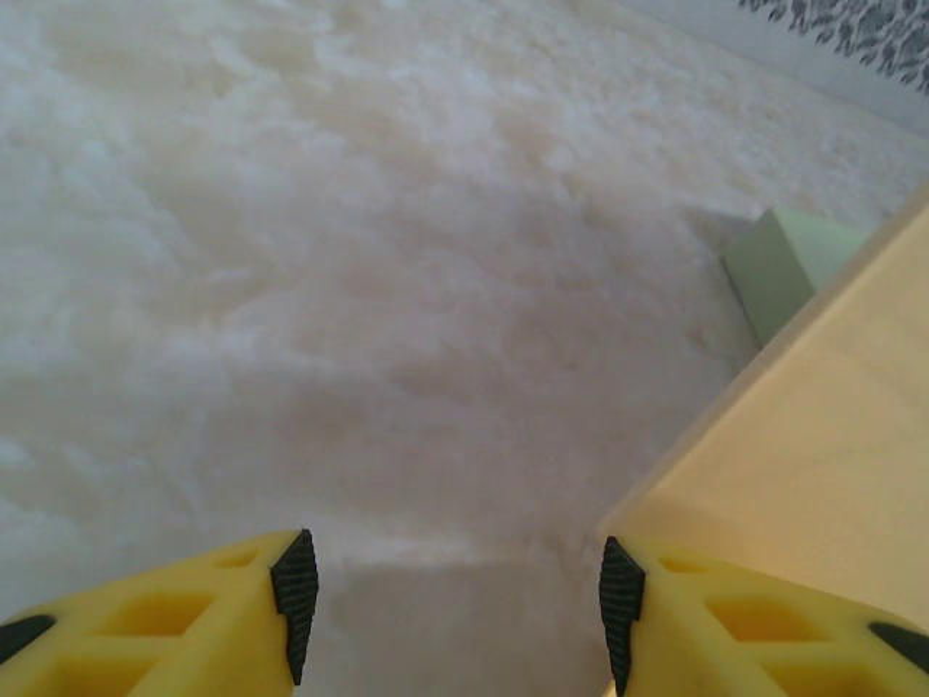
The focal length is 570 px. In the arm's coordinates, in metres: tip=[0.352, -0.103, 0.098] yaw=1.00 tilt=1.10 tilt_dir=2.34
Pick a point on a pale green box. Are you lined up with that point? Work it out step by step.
Pale green box: at (791, 253)
Where the gripper would land if it went straight down: (333, 631)
Gap right in the picture ≈ 0.201 m
Gap up in the picture ≈ 0.180 m
Picture right, in the arm's axes = (cos(yaw), sin(yaw)) = (cos(1.00), sin(1.00)) = (0.540, 0.841)
Picture up, in the arm's axes = (-sin(yaw), cos(yaw)) = (-0.841, 0.540)
Move = gap right × picture right + gap up × picture up = 0.201 × (0.540, 0.841) + 0.180 × (-0.841, 0.540) = (-0.043, 0.266) m
Target = tip + move = (0.352, -0.103) + (-0.043, 0.266) = (0.309, 0.163) m
Length of the move = √((-0.043)² + 0.266²) = 0.269 m
Lined up (within 0.02 m)? 0.269 ≥ 0.02, so no
